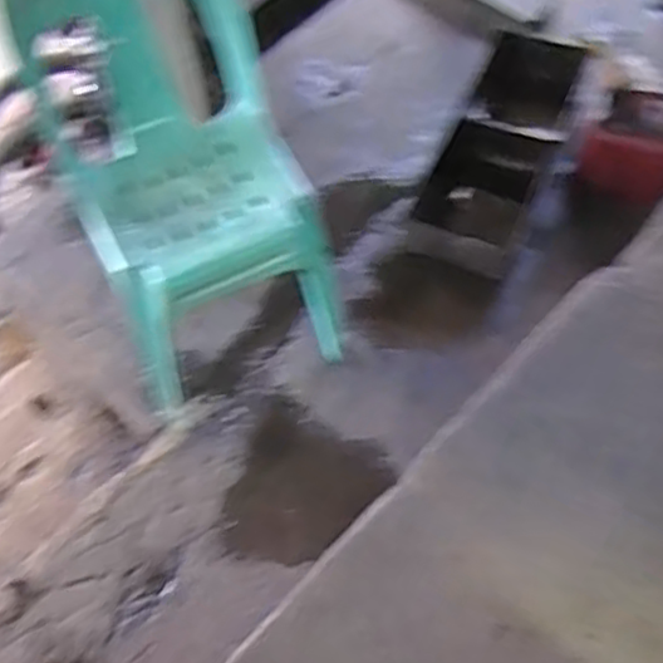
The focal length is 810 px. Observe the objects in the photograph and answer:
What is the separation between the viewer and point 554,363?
59.44 inches

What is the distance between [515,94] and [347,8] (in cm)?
50.5

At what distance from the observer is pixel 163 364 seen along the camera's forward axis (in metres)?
1.637

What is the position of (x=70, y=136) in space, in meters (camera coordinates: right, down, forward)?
(-0.745, -0.548, 2.399)

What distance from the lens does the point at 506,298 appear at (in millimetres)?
1936

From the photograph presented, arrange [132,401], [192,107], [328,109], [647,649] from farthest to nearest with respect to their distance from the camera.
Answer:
[328,109] → [132,401] → [192,107] → [647,649]

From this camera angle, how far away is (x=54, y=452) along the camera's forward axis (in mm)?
1990

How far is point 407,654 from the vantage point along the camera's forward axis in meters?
1.280

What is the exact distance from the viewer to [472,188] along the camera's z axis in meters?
2.101

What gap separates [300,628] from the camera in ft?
4.239

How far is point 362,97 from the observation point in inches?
89.88

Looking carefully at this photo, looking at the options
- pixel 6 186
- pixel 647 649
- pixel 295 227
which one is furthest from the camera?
pixel 6 186

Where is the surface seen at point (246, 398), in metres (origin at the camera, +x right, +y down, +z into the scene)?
(-0.192, 0.154, 1.822)

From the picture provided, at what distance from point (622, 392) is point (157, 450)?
96.3 centimetres

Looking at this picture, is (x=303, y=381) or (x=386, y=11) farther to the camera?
(x=386, y=11)

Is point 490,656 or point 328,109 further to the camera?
point 328,109

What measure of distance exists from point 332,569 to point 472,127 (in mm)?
1158

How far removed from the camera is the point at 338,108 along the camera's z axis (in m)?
2.215

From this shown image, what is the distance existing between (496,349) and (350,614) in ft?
2.557

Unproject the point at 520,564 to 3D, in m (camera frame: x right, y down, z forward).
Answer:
(0.322, 0.396, 1.343)

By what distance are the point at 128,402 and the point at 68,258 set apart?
404 millimetres

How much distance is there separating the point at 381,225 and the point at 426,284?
7.21 inches

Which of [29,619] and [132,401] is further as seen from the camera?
[132,401]
